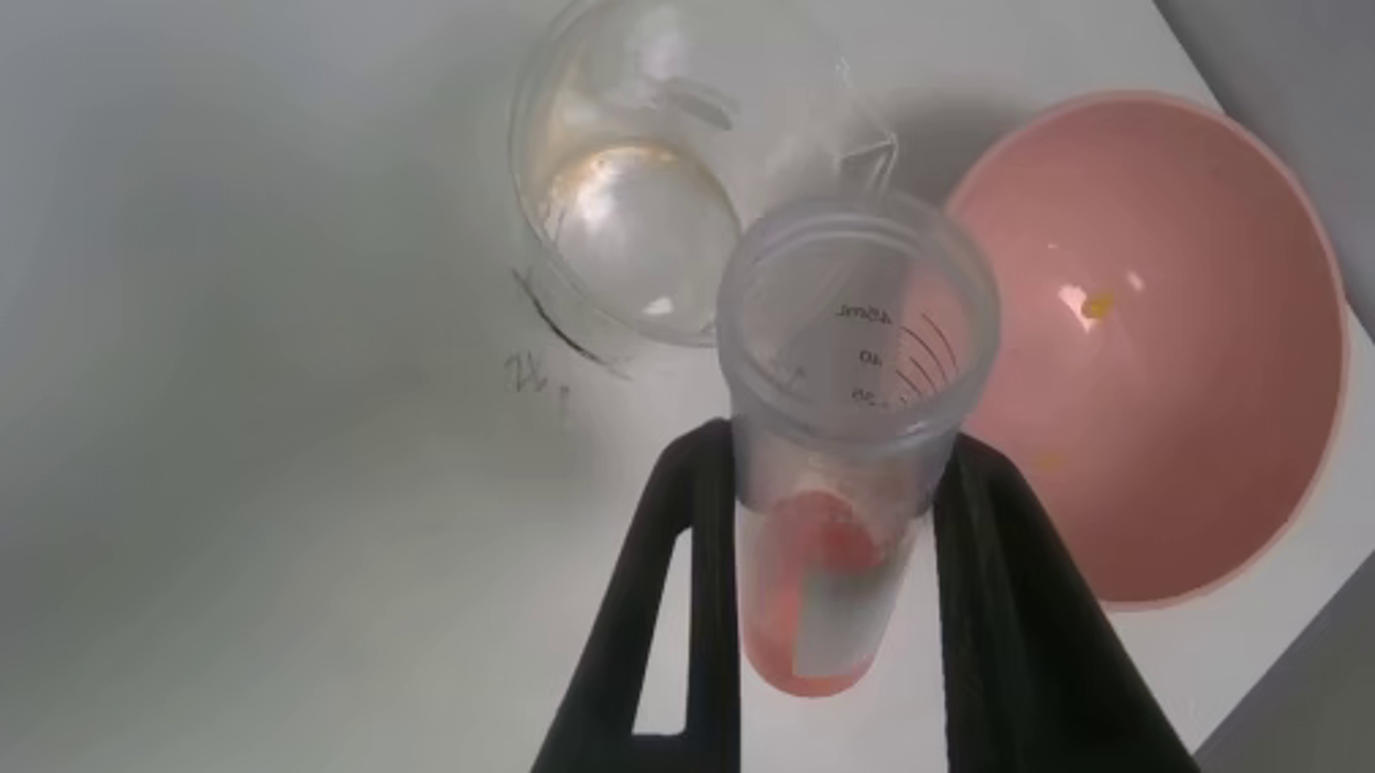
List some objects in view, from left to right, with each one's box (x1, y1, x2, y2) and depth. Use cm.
1. clear glass beaker: [509, 0, 896, 362], 28.3 cm
2. pink bowl: [950, 93, 1348, 604], 31.1 cm

